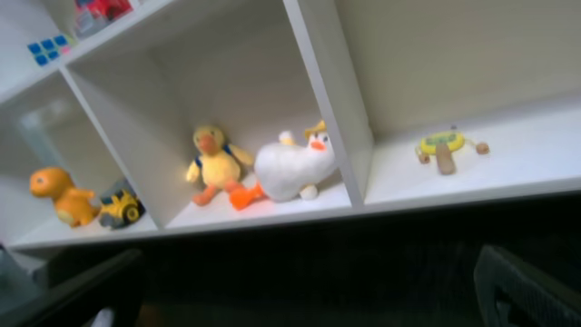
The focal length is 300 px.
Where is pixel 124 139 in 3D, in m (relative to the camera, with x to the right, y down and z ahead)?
(-0.240, -0.039, 0.432)

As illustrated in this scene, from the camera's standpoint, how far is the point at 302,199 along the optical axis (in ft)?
1.235

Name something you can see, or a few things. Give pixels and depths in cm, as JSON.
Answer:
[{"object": "white plush duck", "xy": [290, 168], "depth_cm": 36.0}, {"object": "yellow plush duck", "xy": [213, 163], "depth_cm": 48.6}, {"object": "wooden toy", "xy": [447, 147], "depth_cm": 34.7}, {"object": "yellow toy truck", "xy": [121, 209], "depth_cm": 51.0}]

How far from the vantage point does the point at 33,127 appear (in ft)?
2.432

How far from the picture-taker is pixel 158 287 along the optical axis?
0.483 metres

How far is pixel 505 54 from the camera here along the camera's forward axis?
1.250 ft

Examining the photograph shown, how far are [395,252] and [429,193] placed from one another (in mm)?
104

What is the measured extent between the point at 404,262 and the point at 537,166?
0.539ft

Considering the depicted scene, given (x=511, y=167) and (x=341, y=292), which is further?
(x=341, y=292)

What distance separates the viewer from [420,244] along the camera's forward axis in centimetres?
35.9

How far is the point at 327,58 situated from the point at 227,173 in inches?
10.23

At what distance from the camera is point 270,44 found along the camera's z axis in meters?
0.432

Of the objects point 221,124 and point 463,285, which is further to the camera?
point 221,124

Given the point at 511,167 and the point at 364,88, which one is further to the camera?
the point at 364,88

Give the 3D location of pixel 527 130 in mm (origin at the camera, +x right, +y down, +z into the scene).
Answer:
(274, -41, 338)

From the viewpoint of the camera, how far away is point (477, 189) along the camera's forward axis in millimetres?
279

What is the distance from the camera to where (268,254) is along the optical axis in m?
0.453

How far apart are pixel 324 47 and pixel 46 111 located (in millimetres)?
727
